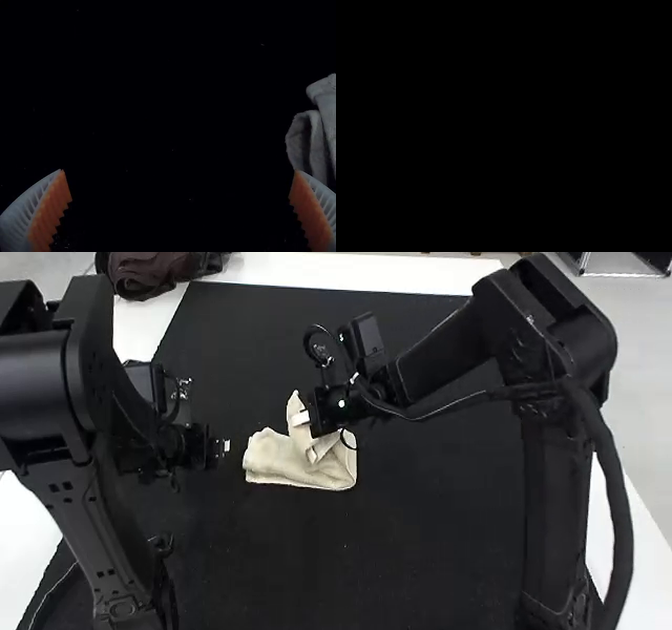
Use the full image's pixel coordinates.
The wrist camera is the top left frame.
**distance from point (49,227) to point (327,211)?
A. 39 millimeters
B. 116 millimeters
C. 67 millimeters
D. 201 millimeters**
B.

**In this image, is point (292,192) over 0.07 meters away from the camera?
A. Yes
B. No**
A.

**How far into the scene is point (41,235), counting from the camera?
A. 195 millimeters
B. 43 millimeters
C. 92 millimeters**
C.

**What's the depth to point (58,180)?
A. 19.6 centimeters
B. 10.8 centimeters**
B.

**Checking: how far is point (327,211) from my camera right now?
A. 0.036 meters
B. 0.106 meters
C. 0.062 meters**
B.

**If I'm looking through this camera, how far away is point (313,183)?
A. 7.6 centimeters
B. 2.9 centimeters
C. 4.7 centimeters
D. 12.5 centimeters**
D.

